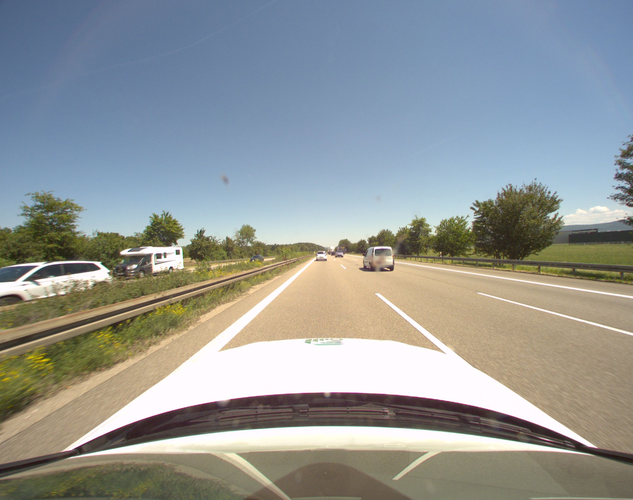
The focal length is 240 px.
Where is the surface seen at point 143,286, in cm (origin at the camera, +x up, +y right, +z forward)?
(-80, -382, 510)

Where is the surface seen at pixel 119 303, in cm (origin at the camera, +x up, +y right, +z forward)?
(-93, -346, 406)

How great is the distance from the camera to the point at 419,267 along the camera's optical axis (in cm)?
1987

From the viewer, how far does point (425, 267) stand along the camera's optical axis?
70.5 feet

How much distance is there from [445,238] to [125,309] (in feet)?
124

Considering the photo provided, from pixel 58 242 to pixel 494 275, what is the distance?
119ft

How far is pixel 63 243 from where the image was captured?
74.9 ft

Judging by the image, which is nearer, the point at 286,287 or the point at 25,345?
the point at 25,345

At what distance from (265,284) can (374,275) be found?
6.99m

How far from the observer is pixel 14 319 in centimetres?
350

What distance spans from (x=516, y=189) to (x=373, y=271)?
15623mm

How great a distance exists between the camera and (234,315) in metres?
5.73

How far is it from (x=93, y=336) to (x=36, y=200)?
29.9m

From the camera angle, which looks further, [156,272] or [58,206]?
[58,206]

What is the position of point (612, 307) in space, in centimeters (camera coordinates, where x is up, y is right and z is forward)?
(-146, 730, 594)

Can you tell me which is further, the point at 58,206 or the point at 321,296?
the point at 58,206

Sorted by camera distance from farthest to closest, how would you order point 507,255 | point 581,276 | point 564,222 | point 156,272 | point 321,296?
point 507,255 > point 564,222 > point 581,276 > point 321,296 > point 156,272

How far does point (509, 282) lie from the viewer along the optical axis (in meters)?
10.8

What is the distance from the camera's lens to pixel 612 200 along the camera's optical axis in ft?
43.9

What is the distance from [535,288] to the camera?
893 cm

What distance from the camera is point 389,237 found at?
64206 millimetres

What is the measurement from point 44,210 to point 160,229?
15.3m

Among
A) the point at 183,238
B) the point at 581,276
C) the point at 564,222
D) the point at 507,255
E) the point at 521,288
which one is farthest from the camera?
the point at 183,238
